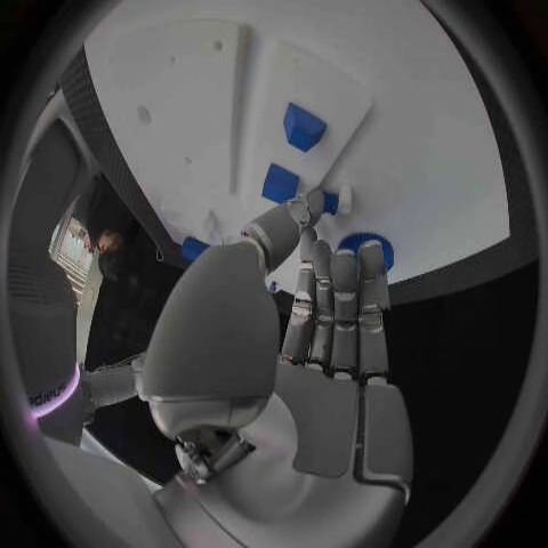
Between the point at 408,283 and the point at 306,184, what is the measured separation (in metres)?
0.20

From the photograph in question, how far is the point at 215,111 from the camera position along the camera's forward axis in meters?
0.07

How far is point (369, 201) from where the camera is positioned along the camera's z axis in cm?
10.4

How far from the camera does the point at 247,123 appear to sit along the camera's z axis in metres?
0.08

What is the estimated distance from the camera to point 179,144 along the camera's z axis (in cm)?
9.6

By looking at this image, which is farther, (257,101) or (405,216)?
(405,216)

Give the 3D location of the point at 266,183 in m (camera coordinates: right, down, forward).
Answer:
(-0.007, -0.047, 0.092)

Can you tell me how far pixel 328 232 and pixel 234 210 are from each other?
104mm

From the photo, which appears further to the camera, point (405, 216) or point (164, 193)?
point (164, 193)

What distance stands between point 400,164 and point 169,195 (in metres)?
0.23

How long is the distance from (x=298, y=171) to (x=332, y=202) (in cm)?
3.4

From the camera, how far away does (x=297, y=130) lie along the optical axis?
2.33 inches

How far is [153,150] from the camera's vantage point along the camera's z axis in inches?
4.09

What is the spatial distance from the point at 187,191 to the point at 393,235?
218 mm

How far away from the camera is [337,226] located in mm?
139

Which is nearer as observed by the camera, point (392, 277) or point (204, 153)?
point (204, 153)

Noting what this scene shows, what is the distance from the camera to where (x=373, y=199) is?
0.329ft

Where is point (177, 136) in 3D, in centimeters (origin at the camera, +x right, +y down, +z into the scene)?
(-8.0, -8.9, 9.0)

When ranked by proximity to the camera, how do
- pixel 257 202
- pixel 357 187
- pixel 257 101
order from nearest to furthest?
1. pixel 257 101
2. pixel 357 187
3. pixel 257 202

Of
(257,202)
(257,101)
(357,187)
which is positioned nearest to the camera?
(257,101)

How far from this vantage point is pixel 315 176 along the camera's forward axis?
0.313ft

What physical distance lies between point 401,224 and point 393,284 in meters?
0.13

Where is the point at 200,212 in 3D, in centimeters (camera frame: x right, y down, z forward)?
(-9.8, -6.3, 17.8)
